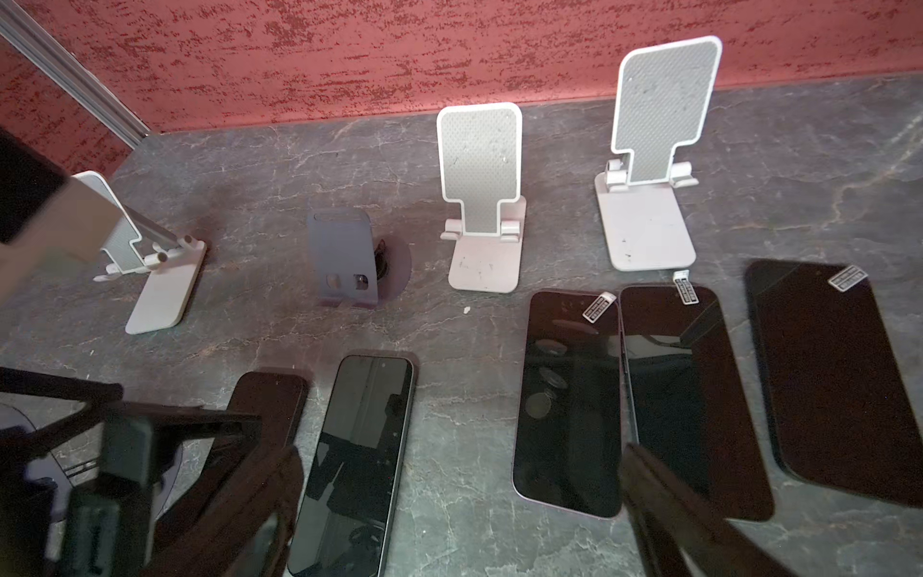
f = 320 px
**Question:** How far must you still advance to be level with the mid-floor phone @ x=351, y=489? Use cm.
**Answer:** about 8.8 cm

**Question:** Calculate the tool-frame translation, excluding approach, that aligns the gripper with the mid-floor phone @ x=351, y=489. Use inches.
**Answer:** left by 3.1 in, down by 5.8 in

